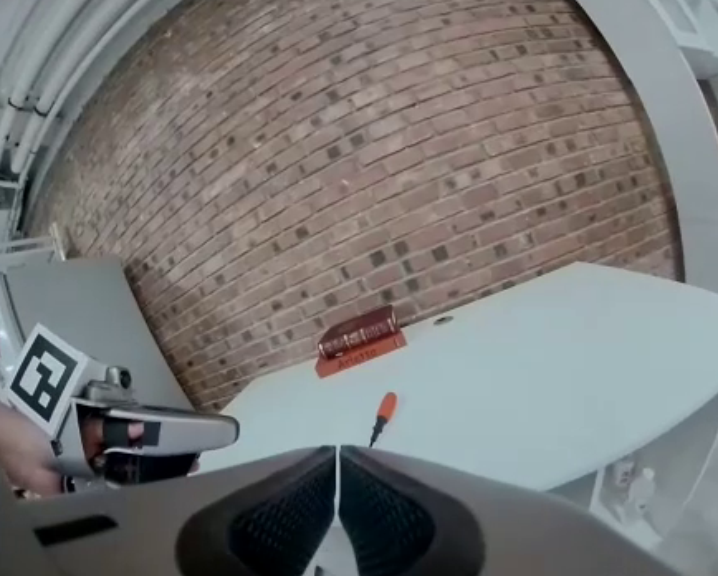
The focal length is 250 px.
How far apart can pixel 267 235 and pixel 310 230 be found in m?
0.152

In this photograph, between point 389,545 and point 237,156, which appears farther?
point 237,156

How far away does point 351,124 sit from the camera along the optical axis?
722 millimetres

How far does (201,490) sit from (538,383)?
40.0 cm

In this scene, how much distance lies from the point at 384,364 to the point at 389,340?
0.077 meters

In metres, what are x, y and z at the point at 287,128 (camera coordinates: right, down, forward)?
(-0.223, -0.528, 0.743)

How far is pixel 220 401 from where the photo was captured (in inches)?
37.36

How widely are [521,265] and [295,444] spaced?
0.790m

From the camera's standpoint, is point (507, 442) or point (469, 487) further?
point (507, 442)

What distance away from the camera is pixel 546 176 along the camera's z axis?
2.202ft

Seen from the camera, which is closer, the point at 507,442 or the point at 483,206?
the point at 507,442

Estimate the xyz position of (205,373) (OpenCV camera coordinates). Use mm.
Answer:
(-669, 361, 932)

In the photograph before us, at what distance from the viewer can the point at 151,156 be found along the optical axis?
809 millimetres

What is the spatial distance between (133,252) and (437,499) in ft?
4.444

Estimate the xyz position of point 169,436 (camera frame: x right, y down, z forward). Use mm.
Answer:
(-140, 106, 134)

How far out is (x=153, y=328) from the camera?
0.936 m

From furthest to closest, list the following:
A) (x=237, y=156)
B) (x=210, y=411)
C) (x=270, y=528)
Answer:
(x=210, y=411)
(x=237, y=156)
(x=270, y=528)

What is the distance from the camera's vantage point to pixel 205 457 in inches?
16.78

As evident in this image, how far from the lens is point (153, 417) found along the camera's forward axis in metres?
0.131

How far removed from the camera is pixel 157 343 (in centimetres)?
94.6

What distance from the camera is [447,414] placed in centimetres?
32.6

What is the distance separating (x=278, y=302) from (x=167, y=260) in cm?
53.4

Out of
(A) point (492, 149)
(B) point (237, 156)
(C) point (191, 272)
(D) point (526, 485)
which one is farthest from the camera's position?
(C) point (191, 272)
